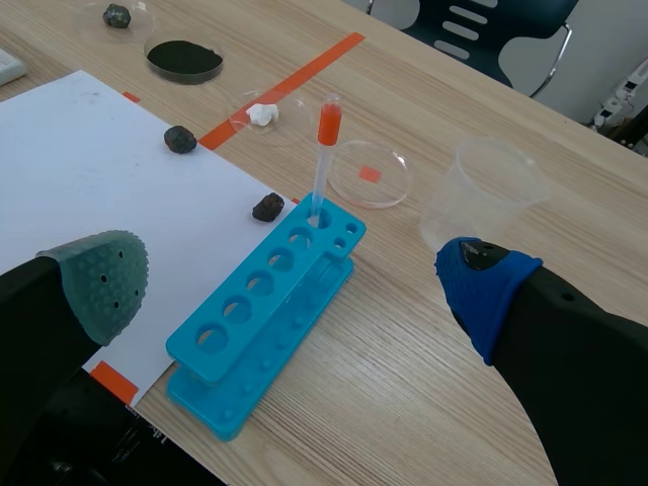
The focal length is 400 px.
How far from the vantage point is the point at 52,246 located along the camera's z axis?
309 millimetres

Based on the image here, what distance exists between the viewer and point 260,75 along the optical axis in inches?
18.76

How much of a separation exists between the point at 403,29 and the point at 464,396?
116.5cm

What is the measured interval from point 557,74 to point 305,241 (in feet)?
6.153

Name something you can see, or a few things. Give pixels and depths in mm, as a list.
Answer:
- dropper (324, 143): 234 mm
- rack (253, 334): 229 mm

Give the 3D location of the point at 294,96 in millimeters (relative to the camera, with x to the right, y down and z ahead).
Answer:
(-43, -170, 466)

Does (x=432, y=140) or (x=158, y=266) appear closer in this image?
(x=158, y=266)

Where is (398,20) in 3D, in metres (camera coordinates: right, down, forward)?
(0.205, -0.664, 1.185)

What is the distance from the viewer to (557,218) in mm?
443

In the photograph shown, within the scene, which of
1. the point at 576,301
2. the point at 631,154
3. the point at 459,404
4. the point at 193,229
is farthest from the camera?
the point at 631,154

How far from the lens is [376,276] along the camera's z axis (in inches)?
13.90

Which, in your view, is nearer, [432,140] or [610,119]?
[432,140]

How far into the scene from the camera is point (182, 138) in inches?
14.71

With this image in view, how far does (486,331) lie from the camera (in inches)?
3.79

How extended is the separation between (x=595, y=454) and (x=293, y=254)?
21.1 centimetres

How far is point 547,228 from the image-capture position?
16.93 inches

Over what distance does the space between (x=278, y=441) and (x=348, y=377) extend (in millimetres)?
68

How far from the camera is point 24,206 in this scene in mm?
322
